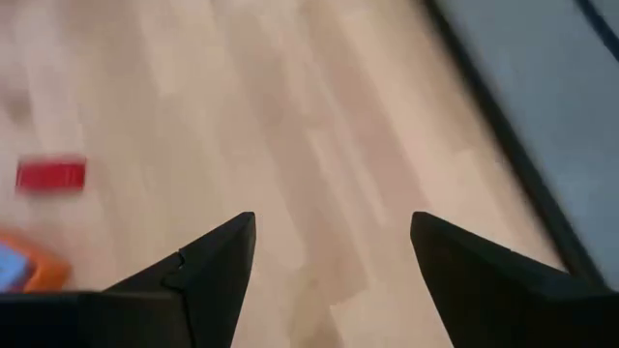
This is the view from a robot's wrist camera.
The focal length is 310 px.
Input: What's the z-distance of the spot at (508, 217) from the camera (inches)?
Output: 13.3 inches
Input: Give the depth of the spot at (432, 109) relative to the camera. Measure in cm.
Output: 36.8 centimetres
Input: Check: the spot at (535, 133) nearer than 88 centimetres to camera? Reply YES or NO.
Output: YES
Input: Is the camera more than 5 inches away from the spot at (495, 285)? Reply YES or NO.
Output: NO
